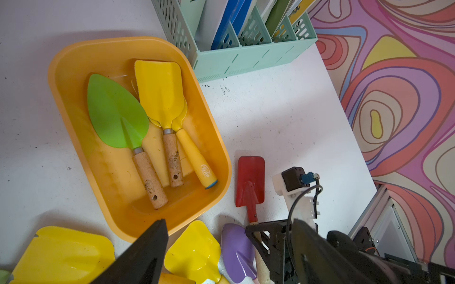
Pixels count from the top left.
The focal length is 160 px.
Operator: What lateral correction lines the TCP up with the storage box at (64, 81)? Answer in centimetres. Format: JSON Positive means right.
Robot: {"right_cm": -19.9}
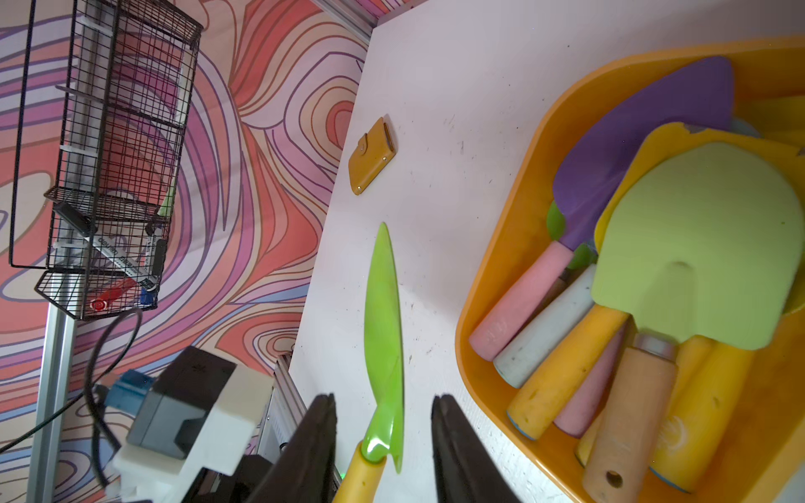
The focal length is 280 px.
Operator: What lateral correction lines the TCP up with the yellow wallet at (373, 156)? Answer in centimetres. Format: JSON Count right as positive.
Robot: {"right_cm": -3.0}
